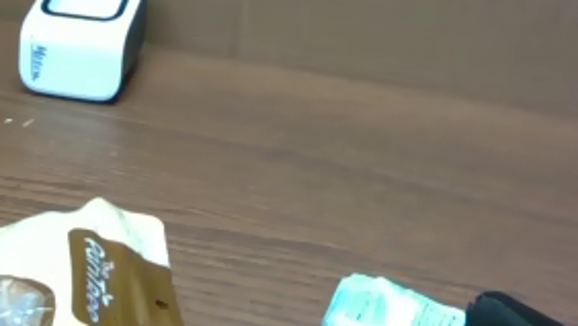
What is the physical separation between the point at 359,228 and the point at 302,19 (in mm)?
260

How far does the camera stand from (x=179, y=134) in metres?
0.510

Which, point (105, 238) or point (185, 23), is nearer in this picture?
point (105, 238)

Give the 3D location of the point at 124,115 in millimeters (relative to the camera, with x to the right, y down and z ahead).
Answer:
(-133, -37, 524)

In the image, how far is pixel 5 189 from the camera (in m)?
0.417

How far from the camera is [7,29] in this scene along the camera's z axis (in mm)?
644

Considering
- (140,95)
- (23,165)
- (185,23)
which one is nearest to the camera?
(23,165)

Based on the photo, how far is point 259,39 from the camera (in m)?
0.652

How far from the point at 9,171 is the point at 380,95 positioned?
1.093 feet

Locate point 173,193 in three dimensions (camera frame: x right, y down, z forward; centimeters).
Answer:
(-7.7, 2.1, 44.2)

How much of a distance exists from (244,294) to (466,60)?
34.8cm

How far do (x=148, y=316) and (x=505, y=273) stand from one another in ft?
0.697

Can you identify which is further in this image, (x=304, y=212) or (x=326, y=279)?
(x=304, y=212)

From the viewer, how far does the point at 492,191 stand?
504 mm

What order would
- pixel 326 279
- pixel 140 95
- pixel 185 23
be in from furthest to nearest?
pixel 185 23 > pixel 140 95 > pixel 326 279

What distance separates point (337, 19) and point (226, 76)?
0.116 m

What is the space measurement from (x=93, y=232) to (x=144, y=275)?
0.036m

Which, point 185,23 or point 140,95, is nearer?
point 140,95

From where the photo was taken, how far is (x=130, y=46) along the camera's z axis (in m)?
0.545

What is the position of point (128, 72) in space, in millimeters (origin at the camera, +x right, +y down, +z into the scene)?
(-137, -76, 554)

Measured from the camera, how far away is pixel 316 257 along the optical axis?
16.15 inches

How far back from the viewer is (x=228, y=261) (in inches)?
15.55

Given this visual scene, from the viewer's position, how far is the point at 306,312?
1.215 feet
